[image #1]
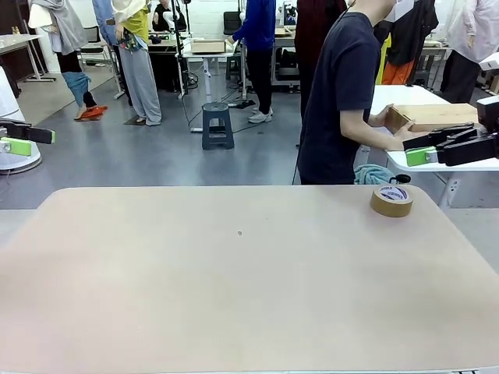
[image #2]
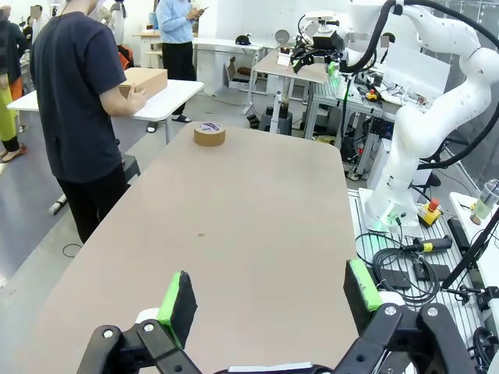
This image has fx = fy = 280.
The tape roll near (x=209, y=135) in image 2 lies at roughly 0.918 metres from the camera.
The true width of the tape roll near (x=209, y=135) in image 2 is 0.108 metres.
